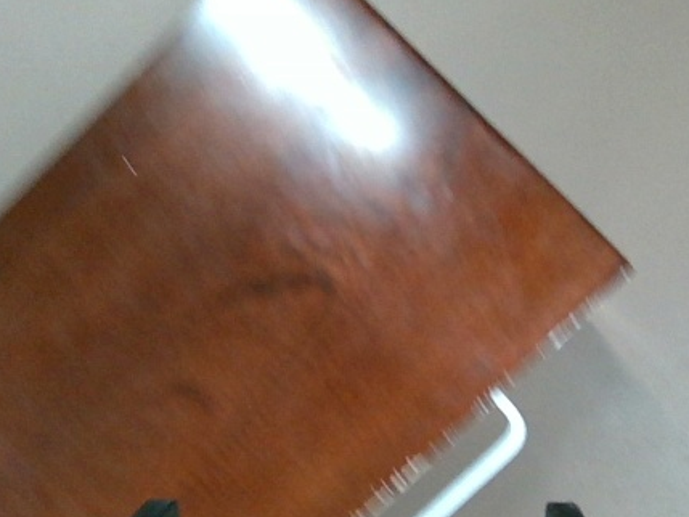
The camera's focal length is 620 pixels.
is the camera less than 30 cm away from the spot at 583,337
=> no
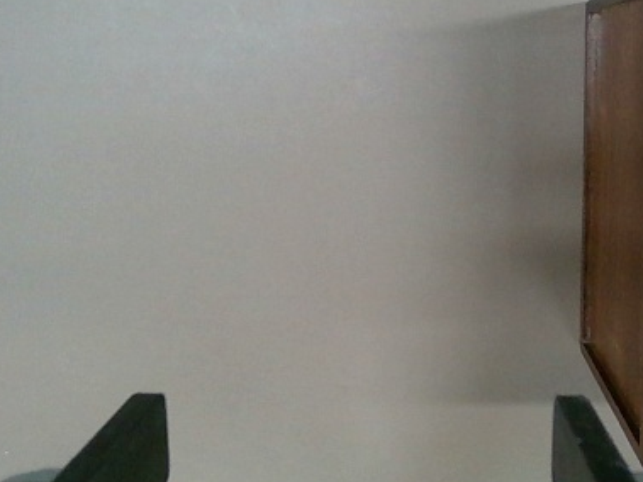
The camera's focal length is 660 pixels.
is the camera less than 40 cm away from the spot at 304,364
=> no
